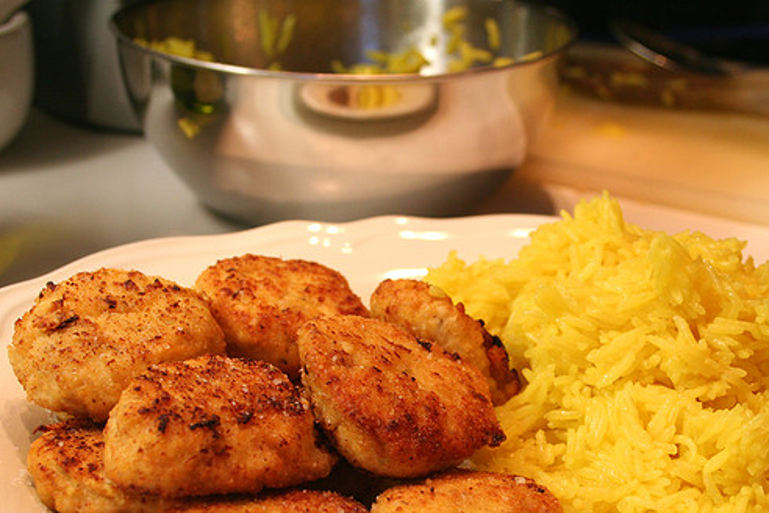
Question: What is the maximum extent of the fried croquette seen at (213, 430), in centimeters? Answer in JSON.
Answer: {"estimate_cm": 5.8}

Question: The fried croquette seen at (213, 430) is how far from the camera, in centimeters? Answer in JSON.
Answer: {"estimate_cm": 40.5}

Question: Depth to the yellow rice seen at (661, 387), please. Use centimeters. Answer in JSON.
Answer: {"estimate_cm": 46.5}

